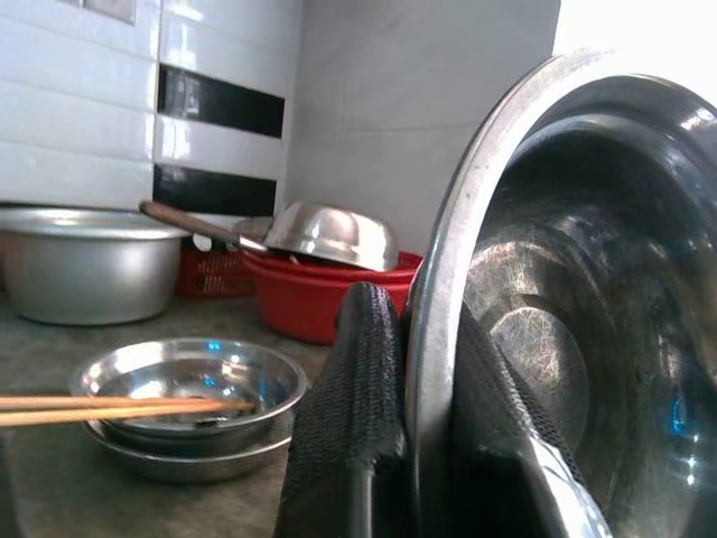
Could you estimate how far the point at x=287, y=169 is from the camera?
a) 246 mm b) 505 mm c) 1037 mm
c) 1037 mm
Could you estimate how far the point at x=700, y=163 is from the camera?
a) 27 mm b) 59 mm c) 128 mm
c) 128 mm
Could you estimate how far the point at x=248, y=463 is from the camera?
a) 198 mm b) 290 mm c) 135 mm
b) 290 mm
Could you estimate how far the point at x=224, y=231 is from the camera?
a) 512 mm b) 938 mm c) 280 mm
a) 512 mm
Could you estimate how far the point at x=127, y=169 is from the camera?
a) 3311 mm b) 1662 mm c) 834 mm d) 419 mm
c) 834 mm
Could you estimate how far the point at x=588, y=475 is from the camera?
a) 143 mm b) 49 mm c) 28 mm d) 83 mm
a) 143 mm
